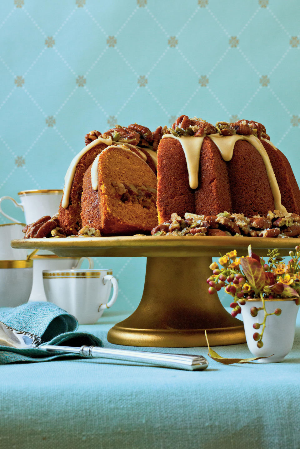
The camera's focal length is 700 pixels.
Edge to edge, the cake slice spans 7.2 centimetres.
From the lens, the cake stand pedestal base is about 65.8 centimetres away.
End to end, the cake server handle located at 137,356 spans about 12.9 centimetres.
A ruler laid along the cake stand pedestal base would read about 12.3 centimetres.
